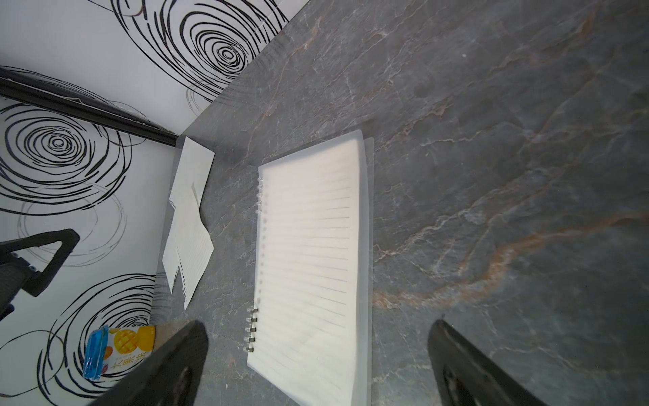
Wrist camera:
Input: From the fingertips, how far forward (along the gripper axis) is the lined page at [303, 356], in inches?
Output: 2.5 inches
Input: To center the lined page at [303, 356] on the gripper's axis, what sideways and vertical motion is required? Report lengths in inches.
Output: Left by 0.6 inches; down by 4.8 inches
